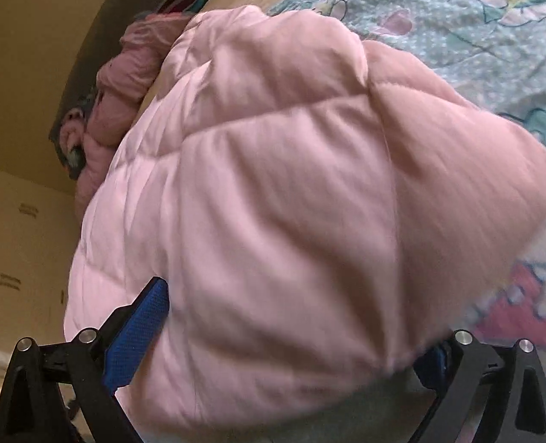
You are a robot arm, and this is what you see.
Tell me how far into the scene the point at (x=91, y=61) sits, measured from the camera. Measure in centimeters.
I'd estimate 123.7 centimeters.
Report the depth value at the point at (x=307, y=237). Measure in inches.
2.5 inches or so.
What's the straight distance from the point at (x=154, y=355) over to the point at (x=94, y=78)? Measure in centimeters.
That's roughly 200.9 centimeters.
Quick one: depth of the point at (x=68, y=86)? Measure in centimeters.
Estimated at 131.3 centimeters.
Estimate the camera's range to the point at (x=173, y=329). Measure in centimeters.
I'd say 9.3 centimeters.
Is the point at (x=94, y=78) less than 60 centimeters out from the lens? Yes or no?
no
